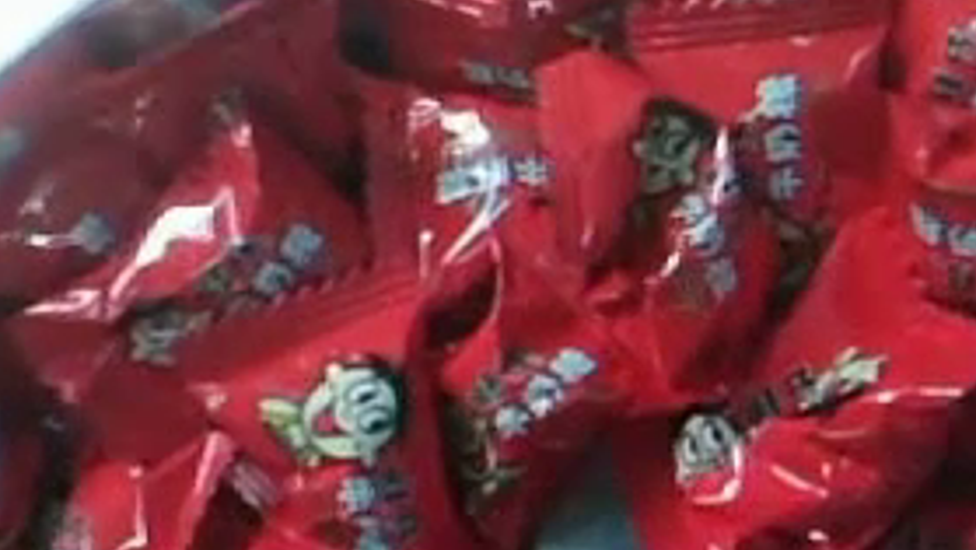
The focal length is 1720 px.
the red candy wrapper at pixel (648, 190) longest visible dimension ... 3.8 cm
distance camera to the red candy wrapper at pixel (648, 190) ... 18.5 cm
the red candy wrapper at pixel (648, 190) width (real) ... 2.0 cm
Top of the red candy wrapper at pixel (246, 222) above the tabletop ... 3.6 cm
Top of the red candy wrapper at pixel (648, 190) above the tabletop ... 3.4 cm
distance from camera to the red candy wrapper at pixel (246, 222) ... 19.1 cm
